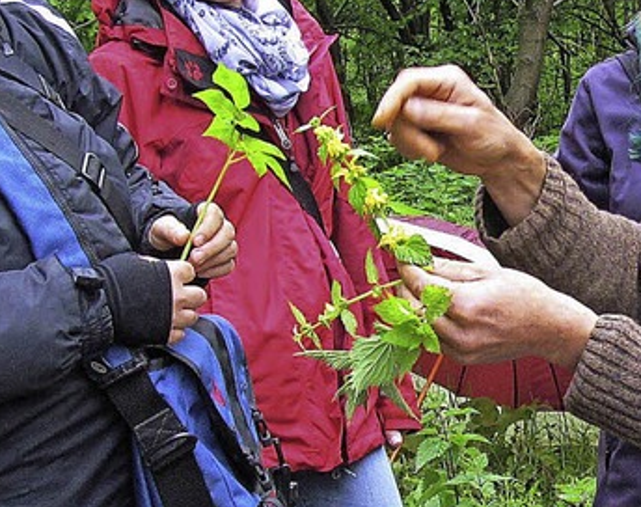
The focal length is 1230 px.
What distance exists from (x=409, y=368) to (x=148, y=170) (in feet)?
3.38

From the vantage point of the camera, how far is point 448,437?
13.3 feet

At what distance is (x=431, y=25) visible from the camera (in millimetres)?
11048

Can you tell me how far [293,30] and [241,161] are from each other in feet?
1.35

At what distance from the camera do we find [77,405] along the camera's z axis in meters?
2.01

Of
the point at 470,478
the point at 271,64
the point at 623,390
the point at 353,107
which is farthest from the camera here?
the point at 353,107

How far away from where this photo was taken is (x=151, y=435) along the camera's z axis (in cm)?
204

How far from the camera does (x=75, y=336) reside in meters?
1.92

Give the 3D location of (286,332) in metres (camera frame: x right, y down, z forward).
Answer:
(-0.07, 0.17, 2.65)

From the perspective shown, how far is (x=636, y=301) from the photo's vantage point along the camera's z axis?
195 centimetres

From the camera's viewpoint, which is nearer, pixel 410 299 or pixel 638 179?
pixel 410 299

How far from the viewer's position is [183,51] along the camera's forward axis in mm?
2728

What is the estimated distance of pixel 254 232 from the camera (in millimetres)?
2667

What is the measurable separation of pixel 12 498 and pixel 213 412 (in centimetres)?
36

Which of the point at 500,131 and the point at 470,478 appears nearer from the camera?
the point at 500,131

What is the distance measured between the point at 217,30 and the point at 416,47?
7.83 m

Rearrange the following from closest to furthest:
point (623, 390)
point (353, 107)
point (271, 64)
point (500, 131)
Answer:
point (623, 390)
point (500, 131)
point (271, 64)
point (353, 107)

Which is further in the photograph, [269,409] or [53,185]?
[269,409]

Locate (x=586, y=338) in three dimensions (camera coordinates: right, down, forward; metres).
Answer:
(0.35, 0.11, 1.61)

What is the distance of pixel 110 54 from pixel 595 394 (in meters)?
1.53

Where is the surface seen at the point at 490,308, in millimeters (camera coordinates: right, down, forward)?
(224, 73, 1613)

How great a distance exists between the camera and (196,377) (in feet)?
6.93

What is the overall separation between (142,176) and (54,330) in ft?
1.93
